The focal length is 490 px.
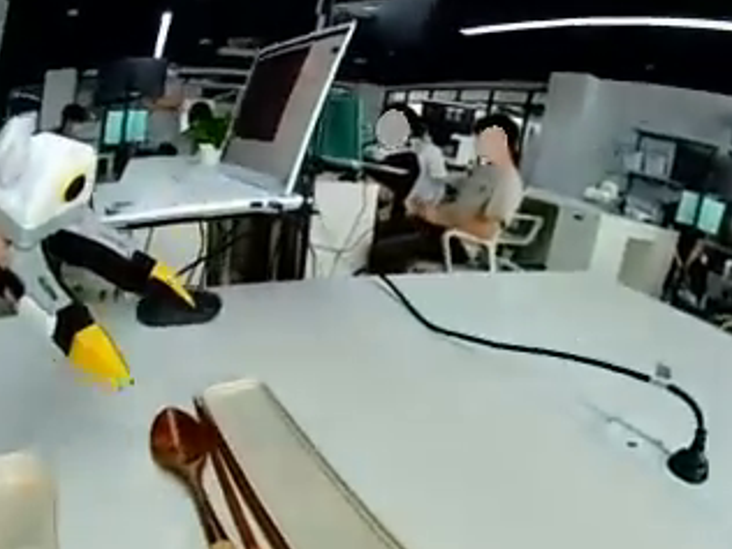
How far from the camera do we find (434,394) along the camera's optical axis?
0.42 m

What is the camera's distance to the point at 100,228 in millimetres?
366

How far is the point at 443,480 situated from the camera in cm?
30.1

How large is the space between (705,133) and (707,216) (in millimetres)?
1788

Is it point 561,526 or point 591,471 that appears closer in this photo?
point 561,526

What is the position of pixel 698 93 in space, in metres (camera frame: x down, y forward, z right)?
(-2.177, 4.160, 3.378)

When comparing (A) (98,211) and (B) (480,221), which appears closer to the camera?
(A) (98,211)

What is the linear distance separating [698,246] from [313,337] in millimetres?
4099

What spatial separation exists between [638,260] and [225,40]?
462.5 centimetres

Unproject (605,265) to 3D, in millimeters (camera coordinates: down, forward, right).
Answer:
(-113, 3081, 1622)

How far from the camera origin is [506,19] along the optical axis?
14.695 feet

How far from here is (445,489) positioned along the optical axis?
11.45 inches

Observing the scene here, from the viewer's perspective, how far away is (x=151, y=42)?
450.3 cm

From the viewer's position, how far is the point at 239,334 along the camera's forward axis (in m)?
0.50

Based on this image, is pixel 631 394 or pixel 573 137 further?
pixel 573 137

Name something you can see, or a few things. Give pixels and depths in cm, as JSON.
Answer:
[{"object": "spoon", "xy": [188, 473], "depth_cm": 27.5}, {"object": "case", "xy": [313, 494], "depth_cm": 27.7}]

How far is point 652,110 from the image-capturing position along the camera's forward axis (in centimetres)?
458.6

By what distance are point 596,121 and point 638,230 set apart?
7.968ft
